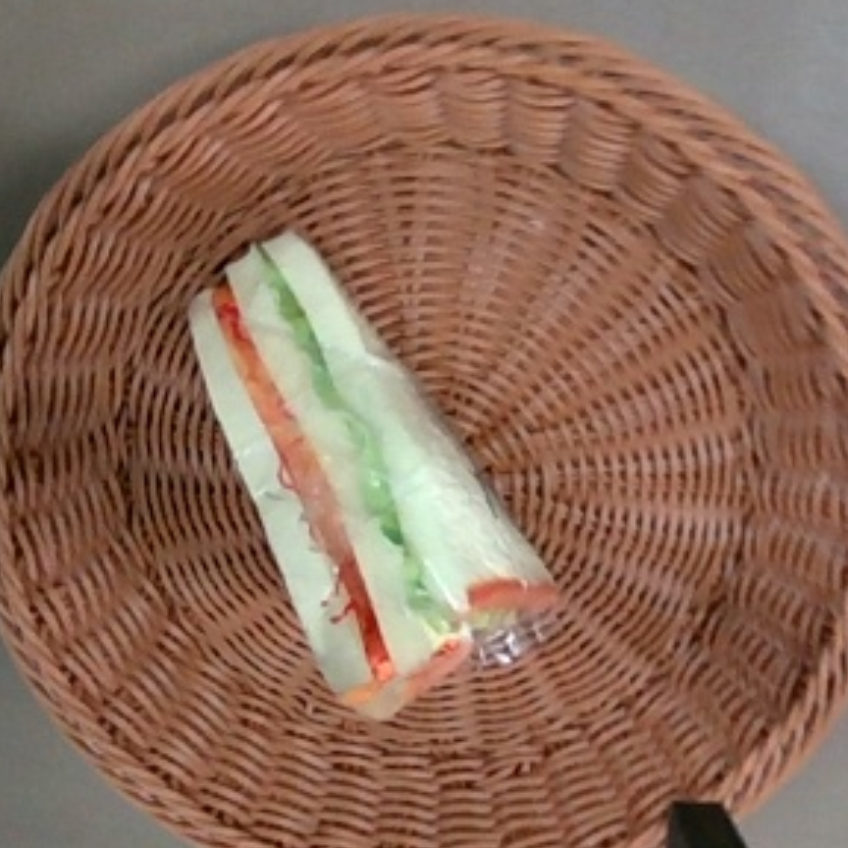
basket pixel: [711, 316]
